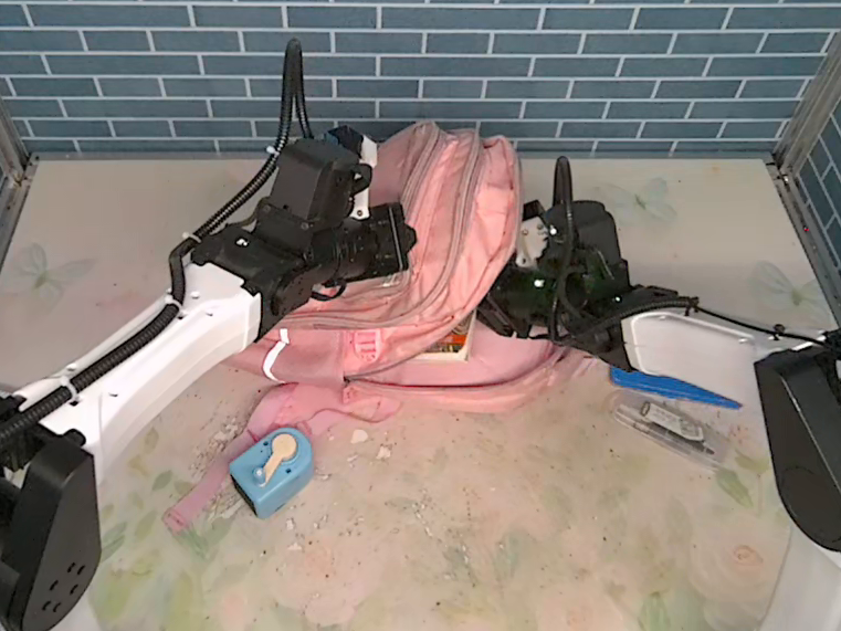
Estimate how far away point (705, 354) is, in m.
0.631
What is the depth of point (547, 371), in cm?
93.7
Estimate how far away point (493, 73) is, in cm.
115.4
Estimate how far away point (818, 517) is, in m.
0.523
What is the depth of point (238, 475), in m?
0.850
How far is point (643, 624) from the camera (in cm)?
82.0
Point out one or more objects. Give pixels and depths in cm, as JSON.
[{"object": "blue pencil sharpener with crank", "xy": [276, 466], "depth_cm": 84.7}]
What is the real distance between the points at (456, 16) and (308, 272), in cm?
56.2
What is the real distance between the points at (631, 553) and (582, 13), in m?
0.661
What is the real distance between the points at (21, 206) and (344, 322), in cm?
56.9
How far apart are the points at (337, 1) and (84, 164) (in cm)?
49.0
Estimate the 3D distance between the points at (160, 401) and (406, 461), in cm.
45.6
